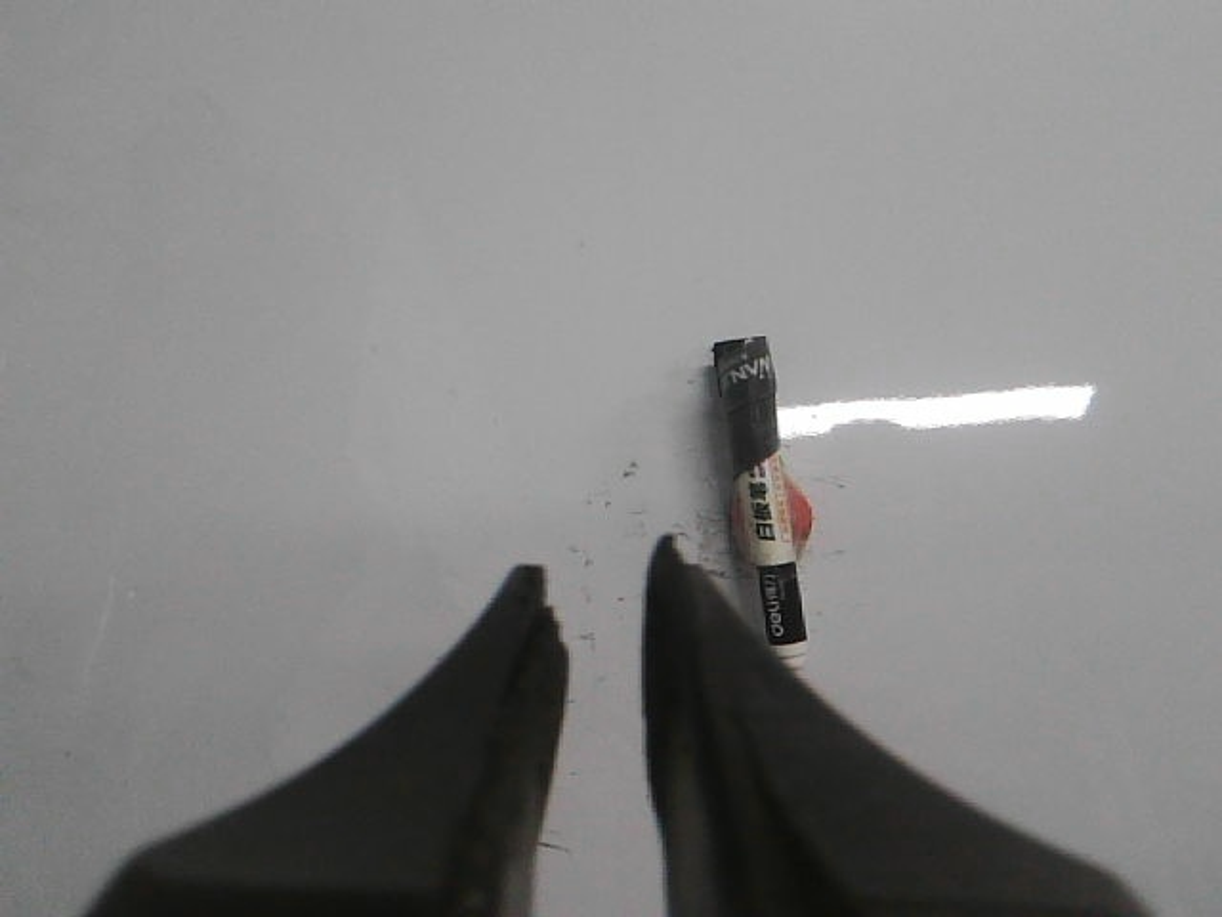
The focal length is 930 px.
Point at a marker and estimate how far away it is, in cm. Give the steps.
Location: (770, 511)
Endpoints: (725, 340), (805, 647)
Size in the image = √((805 - 725)² + (647 - 340)²) = 317 px
Actual size ≈ 11.3 cm
Distance = focal length · actual size / size in the image = 930 · 11.3 / 317 = 33.2 cm
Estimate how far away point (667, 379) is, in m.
0.364
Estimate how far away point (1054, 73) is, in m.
0.357
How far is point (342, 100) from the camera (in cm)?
38.3
